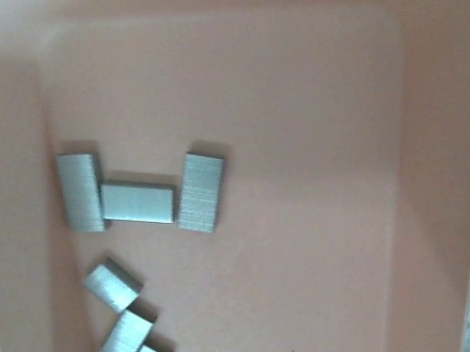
- Along whichever side is longest, how long is the metal channel @ 78,168? A rough figure will do.
- The real-world length of the metal channel @ 78,168 comes to approximately 0.03 metres.
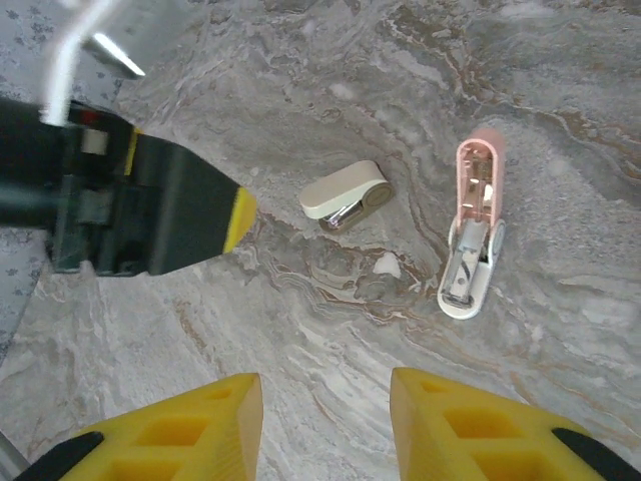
- Along whichever side is longest, how long is the stapler @ 477,230? A rough figure will do.
- The real-world length of the stapler @ 477,230 comes to approximately 0.11 metres.
